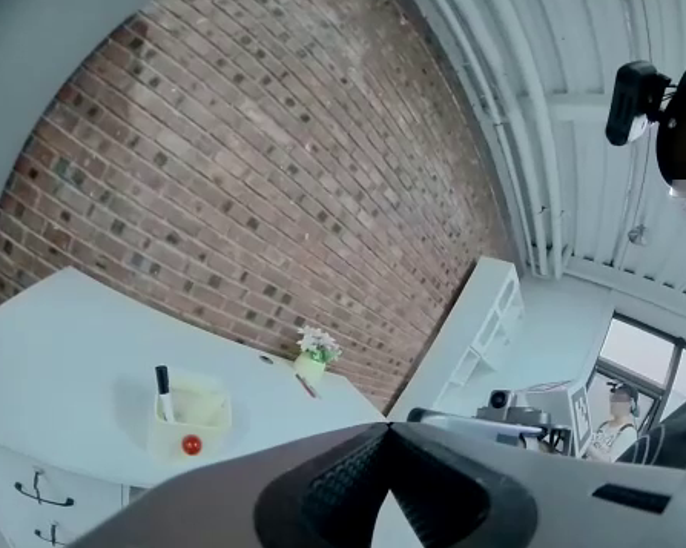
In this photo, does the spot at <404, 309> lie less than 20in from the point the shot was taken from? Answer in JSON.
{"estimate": false}
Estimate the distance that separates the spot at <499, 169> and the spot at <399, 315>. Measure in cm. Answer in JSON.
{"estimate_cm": 140.6}
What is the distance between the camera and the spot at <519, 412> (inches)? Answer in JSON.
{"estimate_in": 5.6}
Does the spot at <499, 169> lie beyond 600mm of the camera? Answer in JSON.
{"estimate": true}
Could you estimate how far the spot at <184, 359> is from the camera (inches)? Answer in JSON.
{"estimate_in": 21.8}
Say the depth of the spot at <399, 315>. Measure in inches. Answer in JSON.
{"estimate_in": 51.2}
